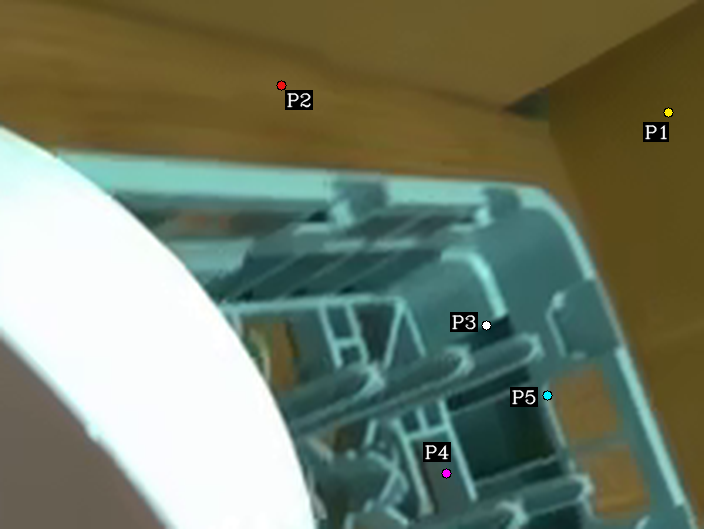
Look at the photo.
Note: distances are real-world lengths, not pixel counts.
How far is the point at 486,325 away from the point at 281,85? 16.2 cm
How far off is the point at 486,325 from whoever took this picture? 44.5 cm
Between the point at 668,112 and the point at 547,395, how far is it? 29.4 cm
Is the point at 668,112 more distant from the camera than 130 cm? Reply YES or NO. NO
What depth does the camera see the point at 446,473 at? 43.9 cm
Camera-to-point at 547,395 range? 43.6 cm
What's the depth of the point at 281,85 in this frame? 52.4 cm
